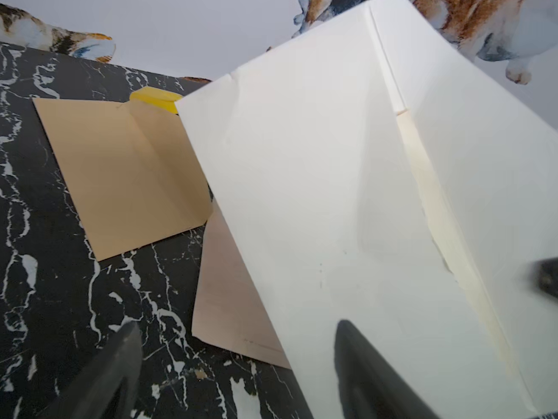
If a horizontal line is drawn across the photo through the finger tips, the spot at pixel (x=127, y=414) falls below it.
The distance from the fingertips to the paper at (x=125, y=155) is 27.5 centimetres.
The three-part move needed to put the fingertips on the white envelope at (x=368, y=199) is 6.4 centimetres to the right, 1.3 centimetres up and 5.9 centimetres forward.
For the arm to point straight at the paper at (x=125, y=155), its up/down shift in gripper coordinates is 4.1 centimetres down.
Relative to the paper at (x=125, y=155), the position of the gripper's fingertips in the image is lower.
